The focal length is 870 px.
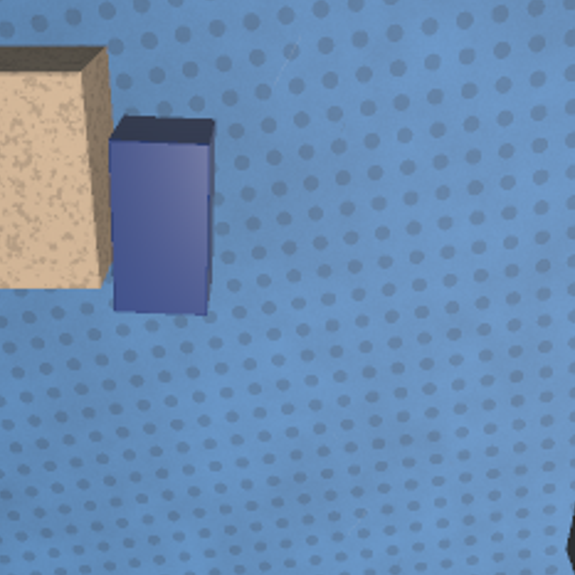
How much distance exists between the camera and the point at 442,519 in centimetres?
32.3

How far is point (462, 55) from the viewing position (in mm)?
255

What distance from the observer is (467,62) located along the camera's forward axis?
256mm

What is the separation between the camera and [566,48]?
255 millimetres

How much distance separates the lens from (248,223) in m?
0.274

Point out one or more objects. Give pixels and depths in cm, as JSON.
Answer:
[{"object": "block", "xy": [161, 213], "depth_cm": 24.2}]

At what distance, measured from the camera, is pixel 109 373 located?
11.61 inches

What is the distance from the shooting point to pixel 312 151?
0.872 ft

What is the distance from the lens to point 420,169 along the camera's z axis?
26.9 cm
